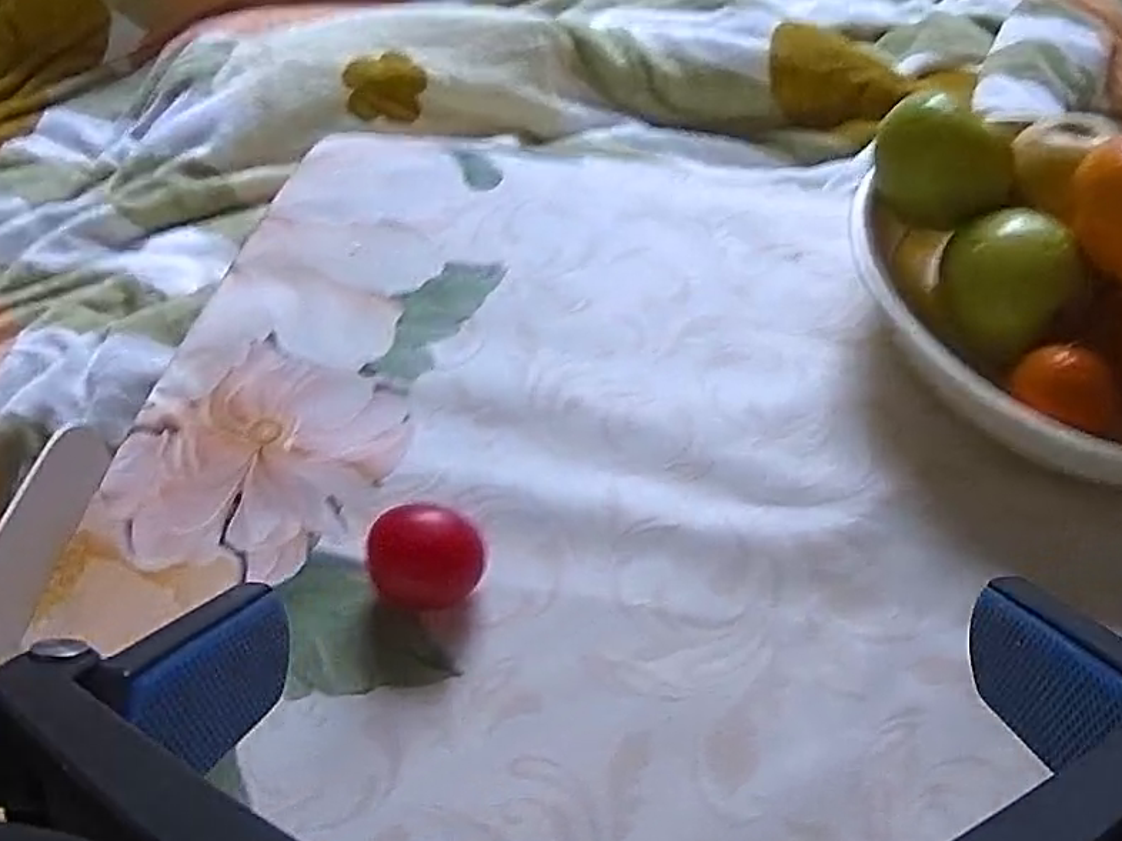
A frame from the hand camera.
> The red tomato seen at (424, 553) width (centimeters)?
Around 3 cm, I'd say.
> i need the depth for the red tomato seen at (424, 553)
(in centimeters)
It's 27 cm away.
